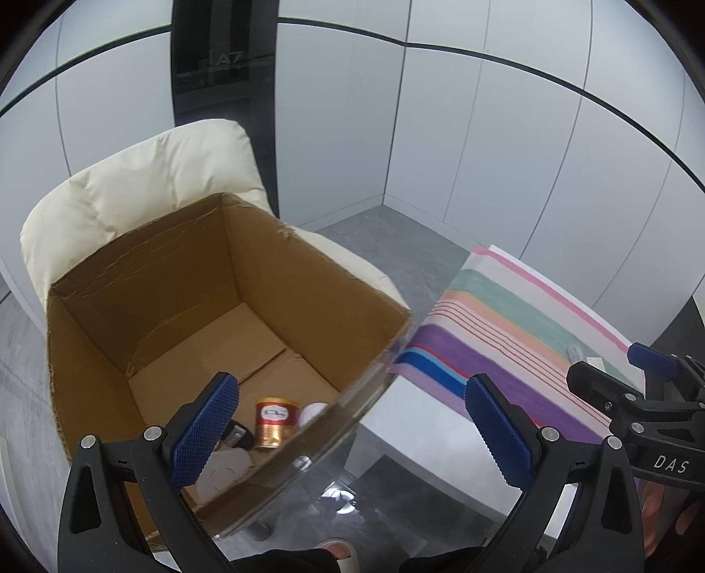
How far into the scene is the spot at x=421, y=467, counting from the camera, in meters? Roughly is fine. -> 0.27 m.
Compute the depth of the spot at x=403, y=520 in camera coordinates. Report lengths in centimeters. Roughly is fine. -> 54 cm.
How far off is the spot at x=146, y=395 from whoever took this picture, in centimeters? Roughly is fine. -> 31 cm.
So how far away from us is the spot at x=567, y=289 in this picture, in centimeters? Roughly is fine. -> 102 cm.
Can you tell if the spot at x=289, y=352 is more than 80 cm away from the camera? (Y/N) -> N.
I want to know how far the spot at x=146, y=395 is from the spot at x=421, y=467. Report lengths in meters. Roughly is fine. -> 0.41 m.
